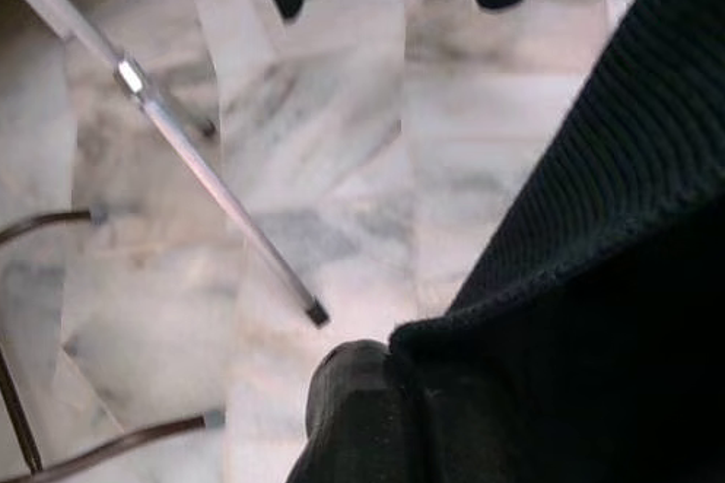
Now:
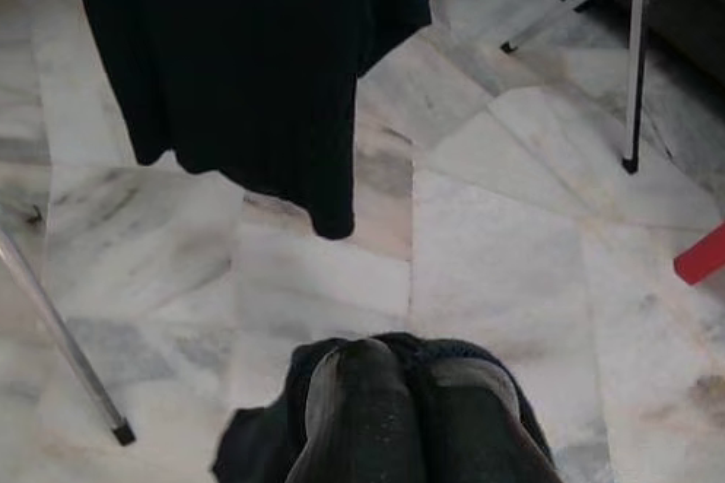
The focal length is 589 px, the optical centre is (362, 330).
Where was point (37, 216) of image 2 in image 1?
[211, 129]
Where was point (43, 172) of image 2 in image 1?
[211, 87]
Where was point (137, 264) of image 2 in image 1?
[307, 150]
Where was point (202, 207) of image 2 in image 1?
[362, 78]
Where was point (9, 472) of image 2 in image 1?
[222, 363]
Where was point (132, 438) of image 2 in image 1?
[325, 317]
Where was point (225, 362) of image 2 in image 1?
[409, 227]
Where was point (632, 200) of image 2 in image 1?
out of view
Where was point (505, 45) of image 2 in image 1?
out of view
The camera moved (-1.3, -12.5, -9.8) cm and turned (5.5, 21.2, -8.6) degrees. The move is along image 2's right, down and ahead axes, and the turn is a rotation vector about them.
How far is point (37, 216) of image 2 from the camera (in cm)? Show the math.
Same point in image 1: (211, 129)
Lens distortion: small
With the camera's turn undone = (211, 129) rotated by (-5.5, -21.2, 8.6) degrees = (-13, 121)
Parallax in y = 121 - 216 = -95 px
Pixels from centre = 121 - 330 = -209 px
Depth = (focal length * move down - pixels from centre * move ahead) / parallax = (589 * (-12.5) - (-209) * (-9.8)) / (-95) = (-7362.5 - 2048.2) / (-95) = -9410.7 / (-95) = 99.1 cm
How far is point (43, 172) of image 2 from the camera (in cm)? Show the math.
Same point in image 1: (211, 87)
Lens distortion: small
With the camera's turn undone = (211, 87) rotated by (-5.5, -21.2, 8.6) degrees = (-3, 76)
Parallax in y = 76 - 172 = -96 px
Pixels from centre = 76 - 330 = -254 px
Depth = (focal length * move down - pixels from centre * move ahead) / parallax = (589 * (-12.5) - (-254) * (-9.8)) / (-96) = (-7362.5 - 2489.2) / (-96) = -9851.7 / (-96) = 102.6 cm
